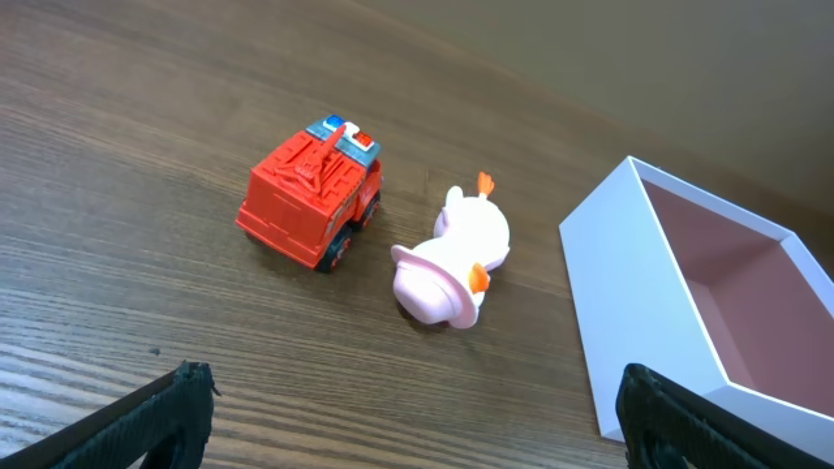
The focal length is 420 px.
- From the camera's view, is the claim 'the pink duck toy at (441, 280) is not right of the red toy truck at (310, 202)' mistaken?
- Yes.
- Would a block dropped immediately to the image-left of the pink duck toy at (441, 280) crowd the space between the pink duck toy at (441, 280) and the red toy truck at (310, 202)?
- Yes.
